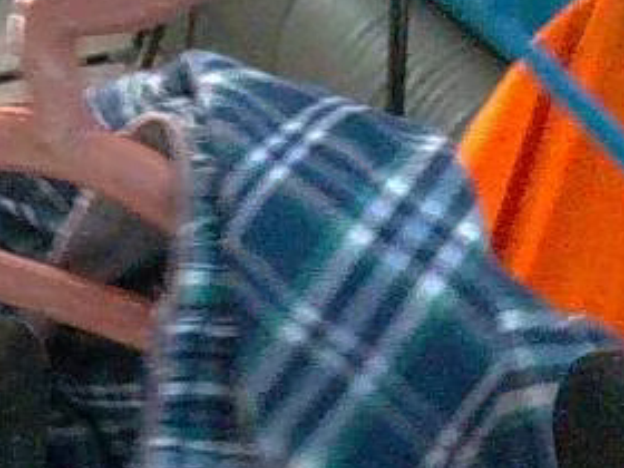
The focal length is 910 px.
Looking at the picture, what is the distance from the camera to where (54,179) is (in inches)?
4.77

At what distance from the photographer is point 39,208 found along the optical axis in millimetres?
127

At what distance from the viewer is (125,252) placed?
0.415 feet

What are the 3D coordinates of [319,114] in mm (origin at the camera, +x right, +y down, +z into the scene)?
(1, -16, 122)

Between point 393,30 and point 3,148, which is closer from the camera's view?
point 3,148

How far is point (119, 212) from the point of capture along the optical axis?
123 mm

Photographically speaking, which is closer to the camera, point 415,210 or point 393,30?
point 415,210

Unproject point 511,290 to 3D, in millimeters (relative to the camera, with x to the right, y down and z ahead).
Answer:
(25, 7, 114)

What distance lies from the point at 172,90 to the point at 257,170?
0.03 m

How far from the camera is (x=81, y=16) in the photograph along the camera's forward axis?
0.319ft

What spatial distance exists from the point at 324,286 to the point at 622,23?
33.9 centimetres

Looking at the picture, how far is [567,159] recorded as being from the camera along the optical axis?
1.442 ft

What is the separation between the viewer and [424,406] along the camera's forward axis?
10.7 cm

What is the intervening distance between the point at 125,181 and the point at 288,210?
2.2cm

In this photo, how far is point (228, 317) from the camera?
108 mm

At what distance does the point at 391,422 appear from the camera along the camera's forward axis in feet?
0.35

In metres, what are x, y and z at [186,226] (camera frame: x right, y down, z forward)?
(-0.015, -0.001, 0.111)

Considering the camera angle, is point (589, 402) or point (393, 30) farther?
point (393, 30)

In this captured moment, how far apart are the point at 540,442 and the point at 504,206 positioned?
0.36 m

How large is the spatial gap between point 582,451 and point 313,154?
4.8 centimetres
